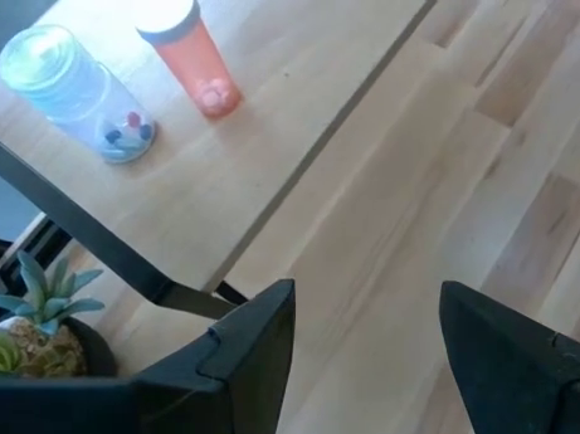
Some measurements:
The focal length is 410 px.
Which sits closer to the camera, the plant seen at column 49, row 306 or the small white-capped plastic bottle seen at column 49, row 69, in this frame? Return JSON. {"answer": "small white-capped plastic bottle"}
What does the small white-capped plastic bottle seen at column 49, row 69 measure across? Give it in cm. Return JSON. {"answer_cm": 3.3}
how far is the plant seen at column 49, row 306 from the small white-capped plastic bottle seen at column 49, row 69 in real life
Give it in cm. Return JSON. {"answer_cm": 17.0}
